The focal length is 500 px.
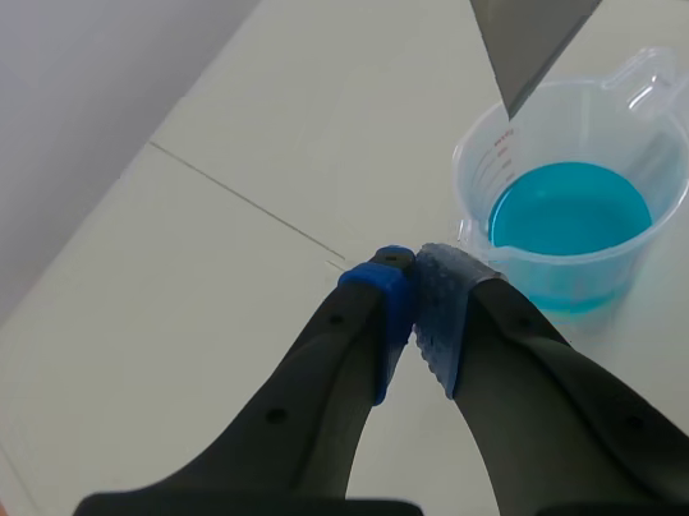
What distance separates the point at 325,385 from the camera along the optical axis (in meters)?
0.076

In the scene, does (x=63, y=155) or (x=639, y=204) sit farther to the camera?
(x=63, y=155)

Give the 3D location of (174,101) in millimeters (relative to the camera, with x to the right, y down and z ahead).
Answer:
(-207, -191, 617)

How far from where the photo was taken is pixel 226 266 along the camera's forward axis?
365 millimetres

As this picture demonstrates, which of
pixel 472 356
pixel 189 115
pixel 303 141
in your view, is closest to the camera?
pixel 472 356

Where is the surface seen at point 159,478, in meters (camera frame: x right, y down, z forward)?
(-0.115, 0.138, 0.320)

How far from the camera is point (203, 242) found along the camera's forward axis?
0.385 metres

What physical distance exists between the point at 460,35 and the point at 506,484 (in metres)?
0.354

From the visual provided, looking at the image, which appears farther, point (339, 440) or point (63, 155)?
point (63, 155)

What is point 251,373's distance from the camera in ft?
1.057

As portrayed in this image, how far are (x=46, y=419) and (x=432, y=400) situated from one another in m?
0.289

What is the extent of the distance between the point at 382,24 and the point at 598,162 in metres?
0.233

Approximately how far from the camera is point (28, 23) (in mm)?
482

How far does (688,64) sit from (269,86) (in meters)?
0.307

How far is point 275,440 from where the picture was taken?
0.066 metres

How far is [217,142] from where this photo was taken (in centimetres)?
42.4

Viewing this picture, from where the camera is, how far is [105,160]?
588 millimetres
